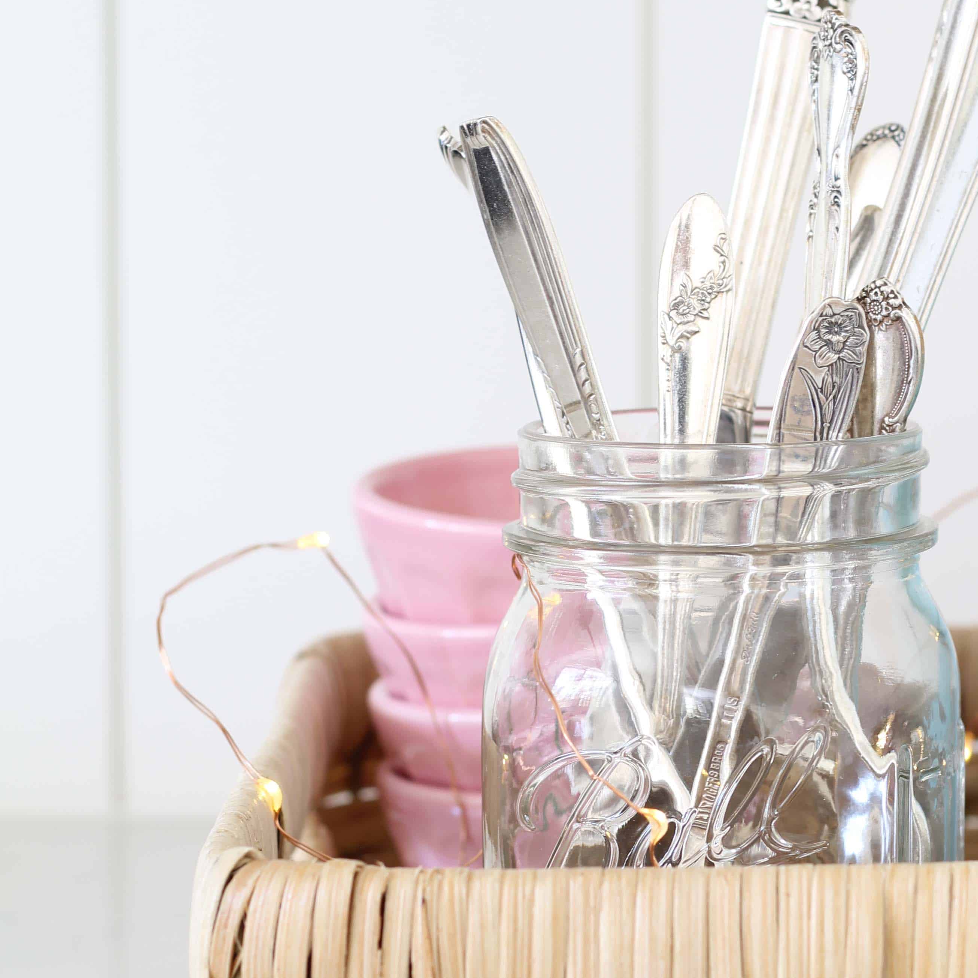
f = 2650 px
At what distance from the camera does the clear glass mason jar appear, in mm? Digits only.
448
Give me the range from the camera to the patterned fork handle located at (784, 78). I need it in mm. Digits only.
466
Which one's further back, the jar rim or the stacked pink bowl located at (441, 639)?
stacked pink bowl
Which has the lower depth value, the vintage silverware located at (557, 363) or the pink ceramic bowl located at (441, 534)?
vintage silverware
